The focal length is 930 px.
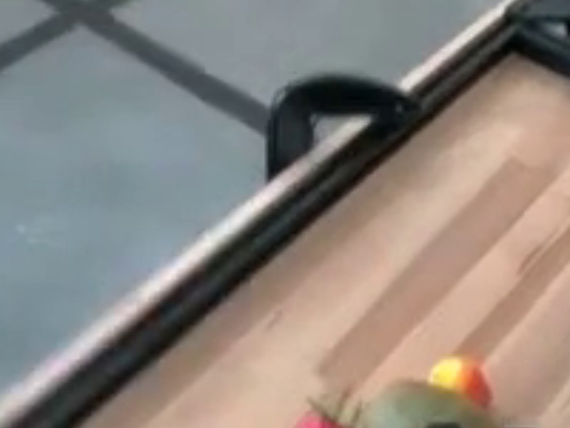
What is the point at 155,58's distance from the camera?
7.043 ft

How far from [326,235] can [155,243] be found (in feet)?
3.954

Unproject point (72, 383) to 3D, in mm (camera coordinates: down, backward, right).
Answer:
(88, -485, -108)

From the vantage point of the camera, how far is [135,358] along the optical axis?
500 mm

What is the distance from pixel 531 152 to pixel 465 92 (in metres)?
0.074

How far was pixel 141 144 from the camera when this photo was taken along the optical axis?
194.4 cm

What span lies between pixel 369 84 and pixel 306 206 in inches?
3.76

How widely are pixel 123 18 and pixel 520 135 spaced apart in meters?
1.736

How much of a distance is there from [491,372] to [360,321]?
8.1 cm

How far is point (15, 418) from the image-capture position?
468 millimetres

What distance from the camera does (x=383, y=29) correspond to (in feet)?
7.360

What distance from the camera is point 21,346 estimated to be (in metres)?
1.584

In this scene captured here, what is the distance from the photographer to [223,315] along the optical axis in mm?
531

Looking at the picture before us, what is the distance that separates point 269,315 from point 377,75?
1.649m

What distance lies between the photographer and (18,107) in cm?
202.1

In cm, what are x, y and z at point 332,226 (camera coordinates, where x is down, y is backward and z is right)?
(0.9, -58.1, 3.1)

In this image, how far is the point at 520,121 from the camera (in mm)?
653

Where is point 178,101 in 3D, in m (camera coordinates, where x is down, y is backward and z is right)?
(-0.233, -2.042, -0.219)
